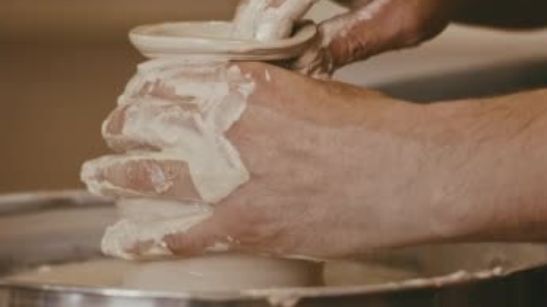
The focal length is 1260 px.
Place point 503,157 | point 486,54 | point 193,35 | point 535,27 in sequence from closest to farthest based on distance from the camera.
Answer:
point 503,157
point 193,35
point 535,27
point 486,54

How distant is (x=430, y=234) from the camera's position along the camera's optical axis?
69cm

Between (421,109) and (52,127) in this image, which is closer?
(421,109)

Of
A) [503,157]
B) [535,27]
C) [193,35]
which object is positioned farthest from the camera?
[535,27]

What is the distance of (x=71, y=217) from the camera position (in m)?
0.98

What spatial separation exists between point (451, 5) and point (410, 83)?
0.20 meters

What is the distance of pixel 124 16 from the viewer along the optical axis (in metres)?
2.95

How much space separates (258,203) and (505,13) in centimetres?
51

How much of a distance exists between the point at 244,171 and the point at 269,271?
0.09 m

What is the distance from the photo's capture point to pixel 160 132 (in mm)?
718

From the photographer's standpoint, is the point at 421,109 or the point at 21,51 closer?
the point at 421,109

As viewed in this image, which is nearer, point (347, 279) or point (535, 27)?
point (347, 279)

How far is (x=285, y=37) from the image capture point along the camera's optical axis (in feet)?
2.61

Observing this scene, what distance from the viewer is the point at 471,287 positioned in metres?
0.69

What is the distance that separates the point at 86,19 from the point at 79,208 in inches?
80.0

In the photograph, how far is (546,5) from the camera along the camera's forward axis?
3.92ft

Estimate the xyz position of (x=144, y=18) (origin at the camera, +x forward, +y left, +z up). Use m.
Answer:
(2.95, 0.30, 0.32)

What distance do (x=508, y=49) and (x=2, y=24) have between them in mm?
1200

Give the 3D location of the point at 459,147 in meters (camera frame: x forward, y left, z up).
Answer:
(0.68, -0.10, 0.00)

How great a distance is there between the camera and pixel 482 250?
891mm

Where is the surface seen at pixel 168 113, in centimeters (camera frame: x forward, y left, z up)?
(72, 6, 2)

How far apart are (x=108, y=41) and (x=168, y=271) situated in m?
2.48

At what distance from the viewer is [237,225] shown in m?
0.71
